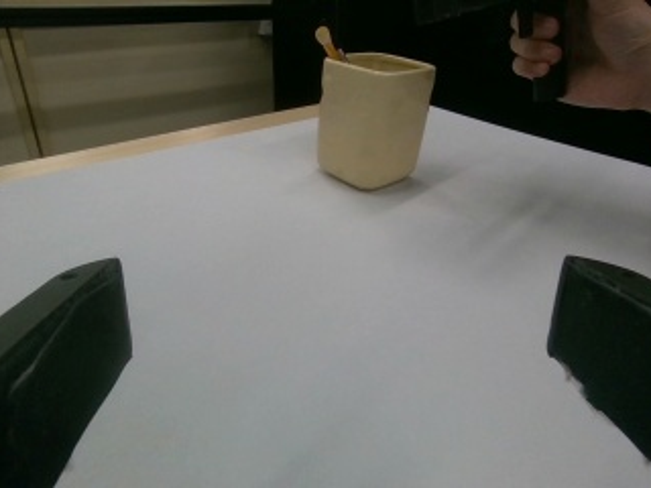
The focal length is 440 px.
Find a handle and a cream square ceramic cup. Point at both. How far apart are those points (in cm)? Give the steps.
Handle: at (548, 86), depth: about 37.4 cm
Cream square ceramic cup: at (377, 86), depth: about 36.5 cm
Gap across the image: about 14.8 cm
Depth gap = 37.4 - 36.5 = 0.9 cm
Total distance = sqrt(gap across the image^2 + depth gap^2) = sqrt(14.8^2 + 0.9^2) = 14.8 cm
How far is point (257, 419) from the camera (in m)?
0.21
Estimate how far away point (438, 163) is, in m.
0.49
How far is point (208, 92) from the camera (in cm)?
171.1
